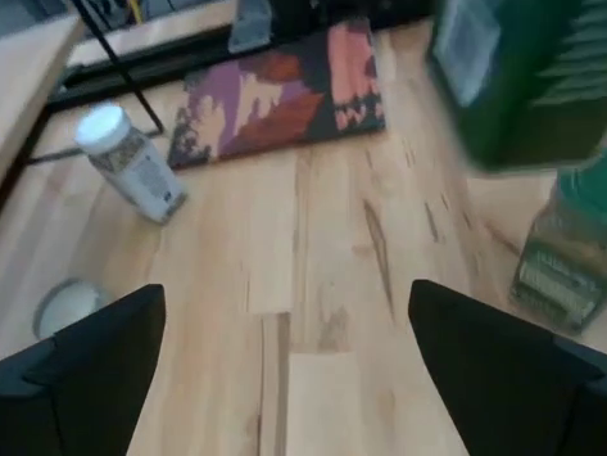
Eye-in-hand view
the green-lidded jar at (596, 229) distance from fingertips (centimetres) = 14.8
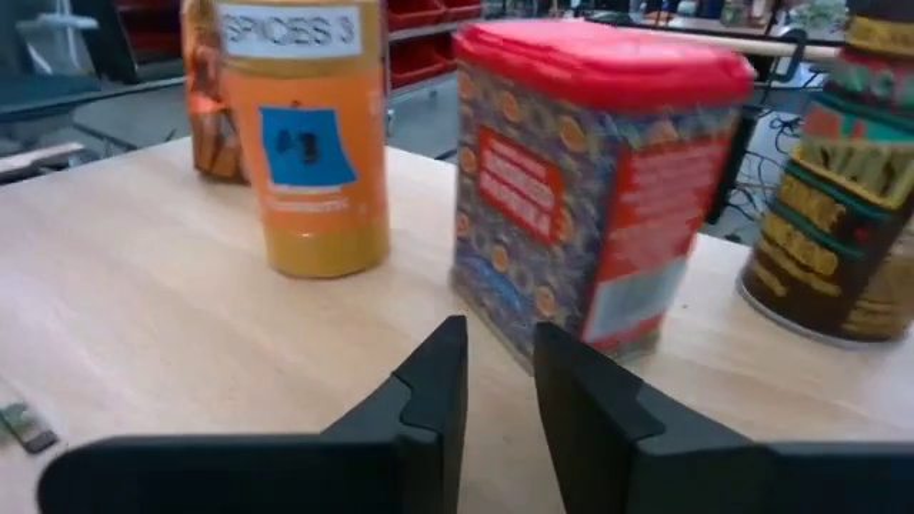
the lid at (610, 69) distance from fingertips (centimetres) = 6.1
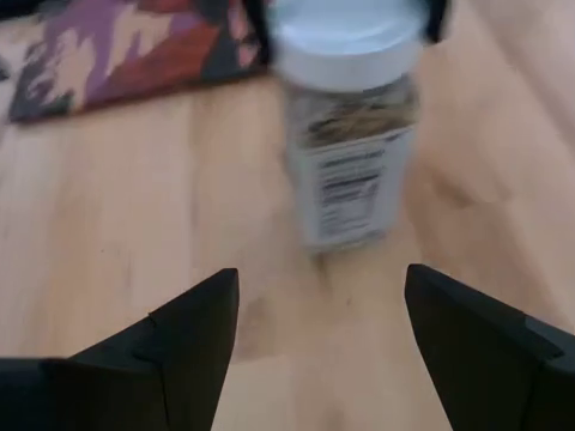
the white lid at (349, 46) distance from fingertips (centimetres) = 6.6
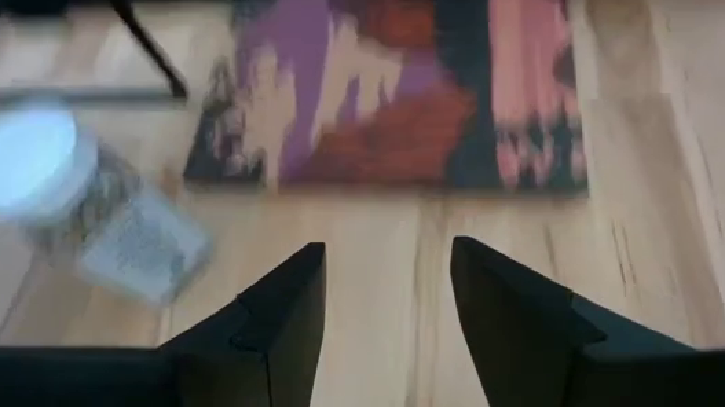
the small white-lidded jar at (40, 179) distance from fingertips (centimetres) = 11.7
